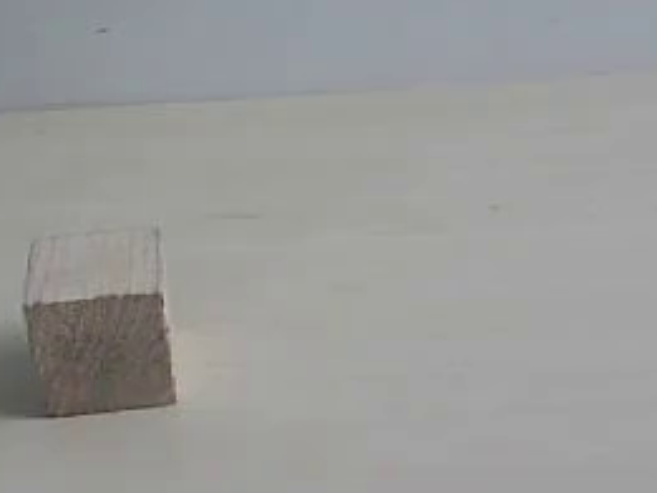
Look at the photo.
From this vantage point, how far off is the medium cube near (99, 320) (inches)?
16.8 in.

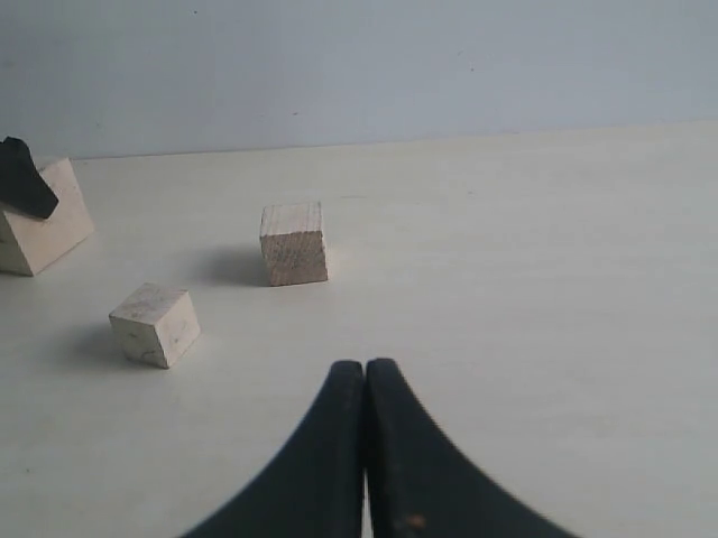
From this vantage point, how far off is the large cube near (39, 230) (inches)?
19.6 in.

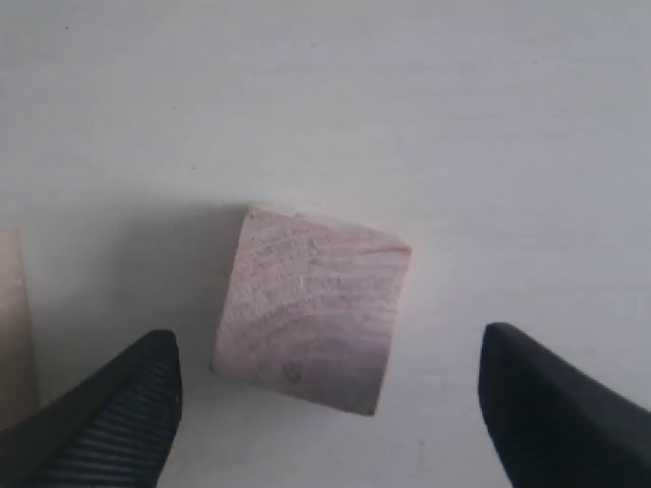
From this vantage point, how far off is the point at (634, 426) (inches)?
3.2 in.

